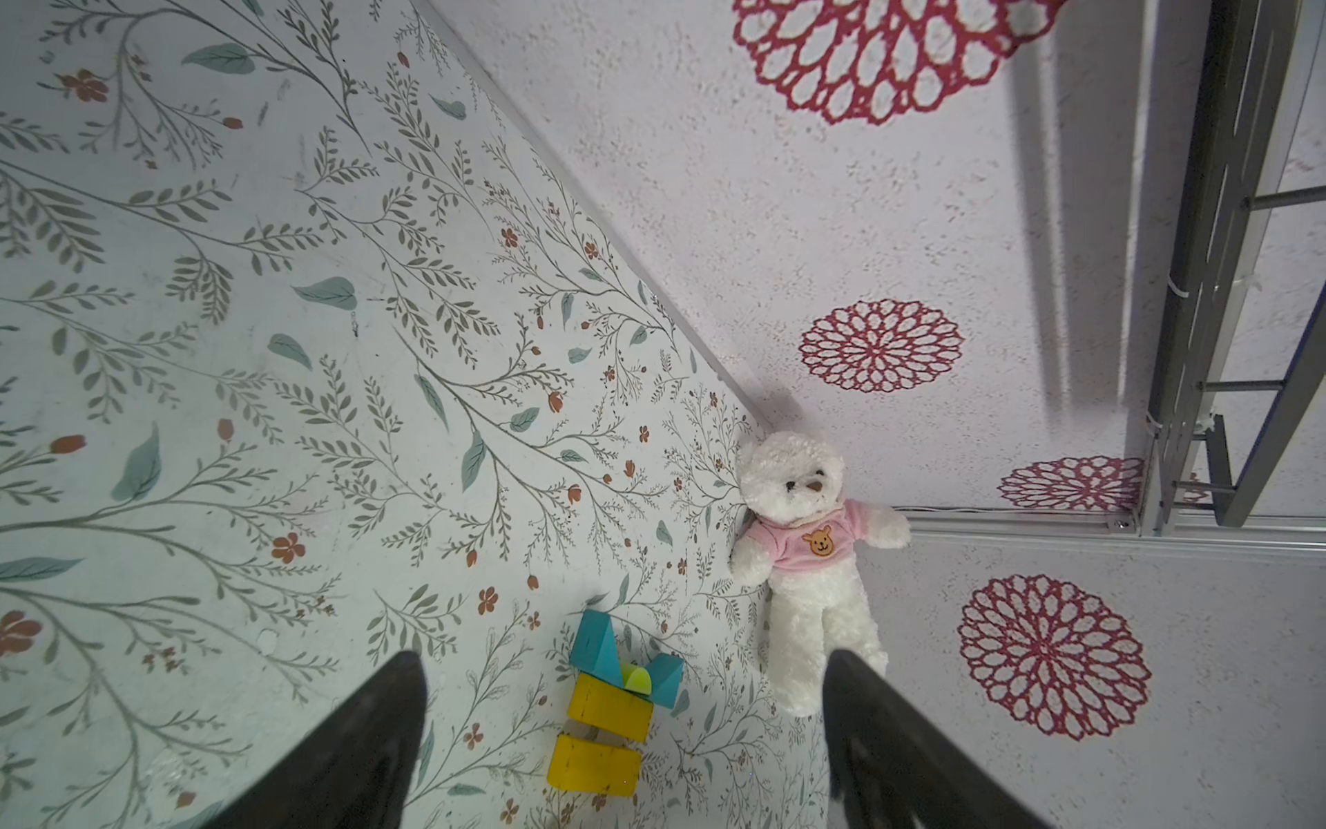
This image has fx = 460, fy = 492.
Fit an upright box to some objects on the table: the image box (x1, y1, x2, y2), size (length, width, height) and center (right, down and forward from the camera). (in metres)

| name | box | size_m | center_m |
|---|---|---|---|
| yellow block | [547, 734, 642, 797] | [0.088, 0.032, 0.017] | [-0.053, 0.265, 0.372] |
| yellow block | [568, 673, 654, 742] | [0.081, 0.029, 0.023] | [-0.045, 0.229, 0.385] |

